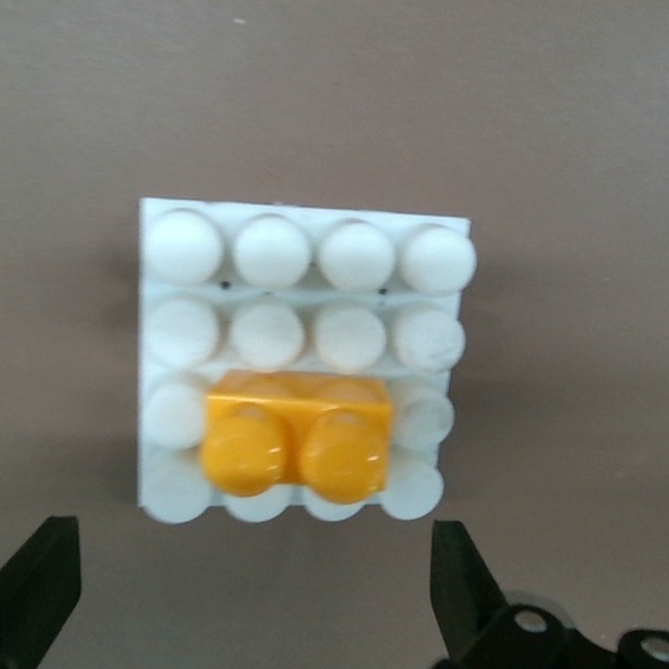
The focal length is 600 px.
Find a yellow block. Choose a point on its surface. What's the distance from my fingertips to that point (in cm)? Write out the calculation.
Where the fingertips would meet: pixel (258, 531), depth ~ 16.4 cm
Yellow block: pixel (285, 426), depth ~ 20.0 cm
Ahead = object depth - fingertip depth = 20.0 - 16.4 = 3.6 cm
Right of the fingertips ~ 0.7 cm
Down from the fingertips ~ -2.2 cm
Distance = sqrt(ahead**2 + right**2 + down**2) = sqrt(3.6**2 + 0.7**2 + (-2.2)**2) = 4.3 cm
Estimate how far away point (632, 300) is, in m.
0.261
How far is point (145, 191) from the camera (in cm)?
22.4
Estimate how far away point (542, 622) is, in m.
0.102
